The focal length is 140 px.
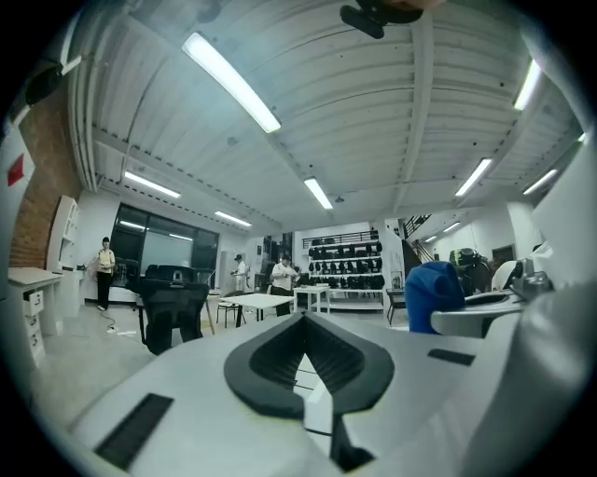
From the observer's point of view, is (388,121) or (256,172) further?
(256,172)

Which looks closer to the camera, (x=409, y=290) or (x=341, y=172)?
(x=409, y=290)

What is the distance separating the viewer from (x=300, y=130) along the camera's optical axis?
5.163ft

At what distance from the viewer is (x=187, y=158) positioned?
1787mm

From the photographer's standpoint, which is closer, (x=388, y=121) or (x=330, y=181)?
(x=388, y=121)

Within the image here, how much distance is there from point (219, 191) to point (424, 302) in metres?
3.560

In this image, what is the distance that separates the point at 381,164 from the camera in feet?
6.863

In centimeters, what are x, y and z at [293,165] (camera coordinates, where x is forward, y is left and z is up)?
(209.1, 11.9, 120.8)

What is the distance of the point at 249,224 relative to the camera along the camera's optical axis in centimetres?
390.2

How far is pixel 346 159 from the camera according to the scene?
6.799 ft

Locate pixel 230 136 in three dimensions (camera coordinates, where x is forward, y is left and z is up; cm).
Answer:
(156.6, 96.9, 144.7)

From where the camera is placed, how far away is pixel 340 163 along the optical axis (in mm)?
2163

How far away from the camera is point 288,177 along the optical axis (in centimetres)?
254.7

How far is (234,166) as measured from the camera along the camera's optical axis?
216.2 cm

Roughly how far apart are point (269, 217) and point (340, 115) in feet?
11.435

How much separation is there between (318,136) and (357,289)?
3.309 m

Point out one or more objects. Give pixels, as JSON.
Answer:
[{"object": "cloth", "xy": [433, 294]}]

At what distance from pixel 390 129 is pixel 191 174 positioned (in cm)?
341.3
